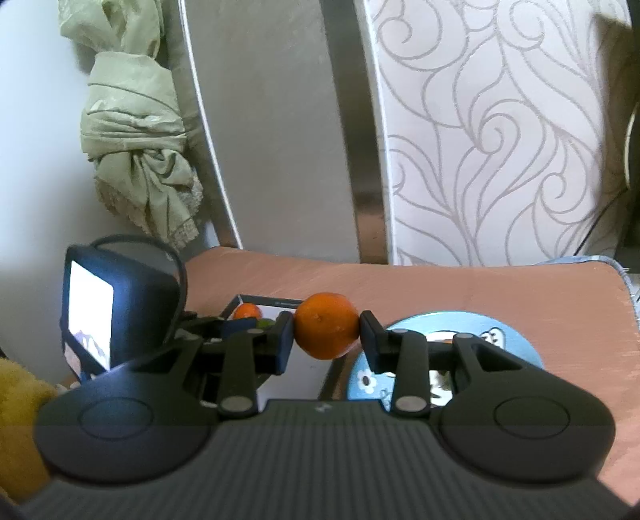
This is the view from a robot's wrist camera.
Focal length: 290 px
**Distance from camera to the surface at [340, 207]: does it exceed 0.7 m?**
no

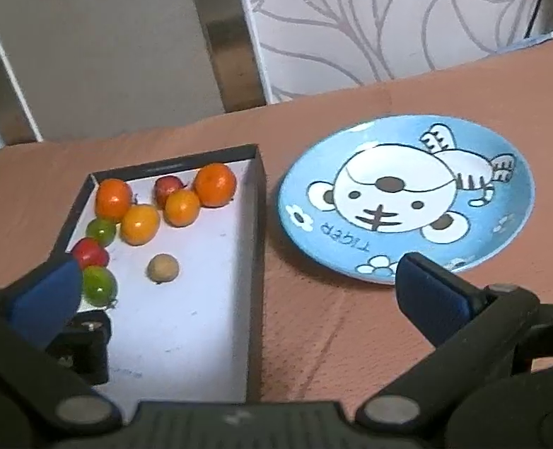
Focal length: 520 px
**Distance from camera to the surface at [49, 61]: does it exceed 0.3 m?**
yes

